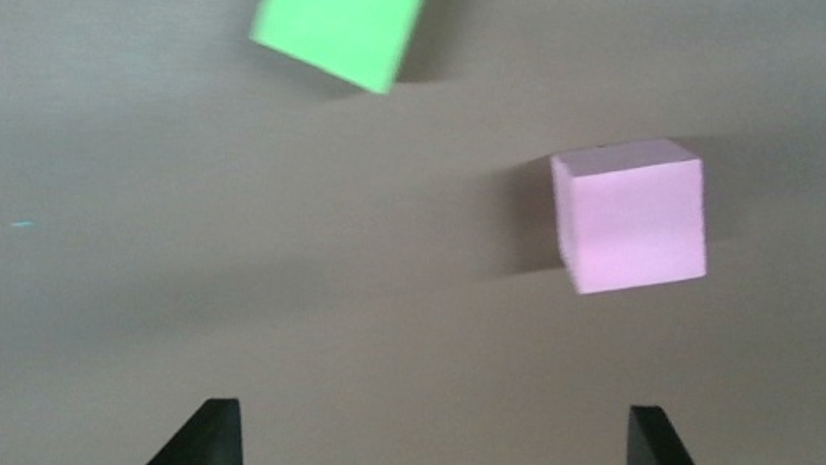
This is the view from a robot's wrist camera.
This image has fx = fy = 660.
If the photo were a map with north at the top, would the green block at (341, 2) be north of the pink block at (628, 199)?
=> yes
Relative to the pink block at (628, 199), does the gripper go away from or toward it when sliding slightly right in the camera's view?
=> toward
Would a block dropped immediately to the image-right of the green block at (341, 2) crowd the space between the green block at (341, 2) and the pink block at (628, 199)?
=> yes
